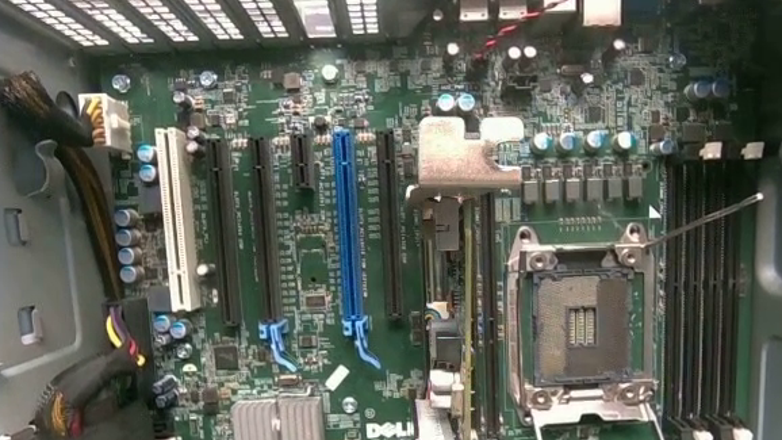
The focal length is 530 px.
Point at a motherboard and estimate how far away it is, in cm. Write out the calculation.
Location: (388, 241)
Edges: (121, 272), (752, 271)
Size in pixels = sqrt((752 - 121)^2 + (272 - 271)^2) = 631 px
Physical size ≈ 31.7 cm
Distance = focal length * physical size / size in pixels = 530 * 31.7 / 631 = 26.6 cm
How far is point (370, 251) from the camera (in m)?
0.265
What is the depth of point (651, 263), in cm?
27.0
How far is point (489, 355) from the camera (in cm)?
27.2
